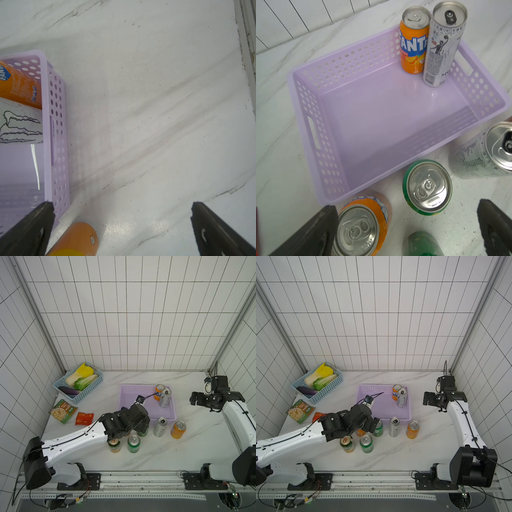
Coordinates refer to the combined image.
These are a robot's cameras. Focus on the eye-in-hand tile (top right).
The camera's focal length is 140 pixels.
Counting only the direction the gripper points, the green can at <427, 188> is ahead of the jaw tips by 0.06 metres.
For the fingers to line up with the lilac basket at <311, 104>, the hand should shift 0.18 metres left.
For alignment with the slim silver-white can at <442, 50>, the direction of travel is right.
